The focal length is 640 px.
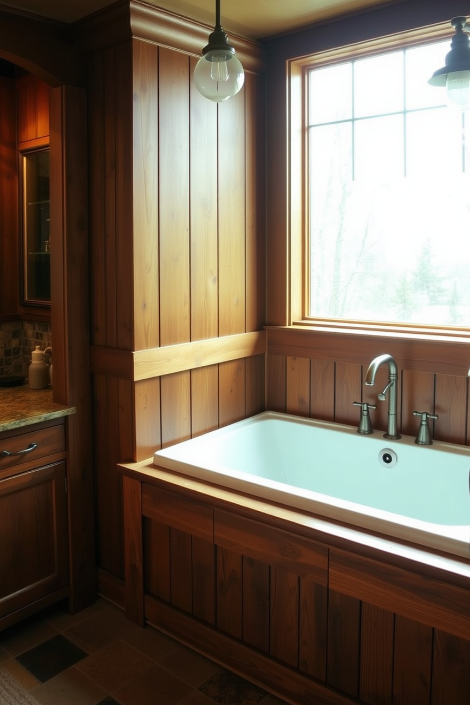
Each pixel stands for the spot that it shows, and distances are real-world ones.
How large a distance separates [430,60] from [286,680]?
2321 millimetres

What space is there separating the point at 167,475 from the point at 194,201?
110 cm

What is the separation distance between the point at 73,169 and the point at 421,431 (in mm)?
1675

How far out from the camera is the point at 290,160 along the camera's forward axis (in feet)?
9.48

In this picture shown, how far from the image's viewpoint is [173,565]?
2385 mm

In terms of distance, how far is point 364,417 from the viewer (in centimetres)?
264

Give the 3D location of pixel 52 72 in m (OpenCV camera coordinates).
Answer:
(-0.67, -1.03, 2.39)

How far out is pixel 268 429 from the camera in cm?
288

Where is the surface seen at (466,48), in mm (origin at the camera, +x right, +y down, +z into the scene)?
(719, -943, 2020)

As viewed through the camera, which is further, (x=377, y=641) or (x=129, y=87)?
(x=129, y=87)

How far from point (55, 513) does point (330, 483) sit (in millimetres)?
1137

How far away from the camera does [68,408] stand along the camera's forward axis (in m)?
2.52

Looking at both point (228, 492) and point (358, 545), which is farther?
point (228, 492)

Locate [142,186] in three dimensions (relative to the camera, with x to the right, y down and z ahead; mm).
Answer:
(-343, -611, 2387)

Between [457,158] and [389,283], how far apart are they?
1.81ft

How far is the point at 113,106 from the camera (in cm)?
242

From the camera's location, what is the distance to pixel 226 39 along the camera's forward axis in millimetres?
2017

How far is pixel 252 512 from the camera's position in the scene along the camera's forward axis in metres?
2.03

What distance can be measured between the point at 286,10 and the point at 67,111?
0.92m

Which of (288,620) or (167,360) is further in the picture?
(167,360)

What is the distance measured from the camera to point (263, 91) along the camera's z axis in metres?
2.91
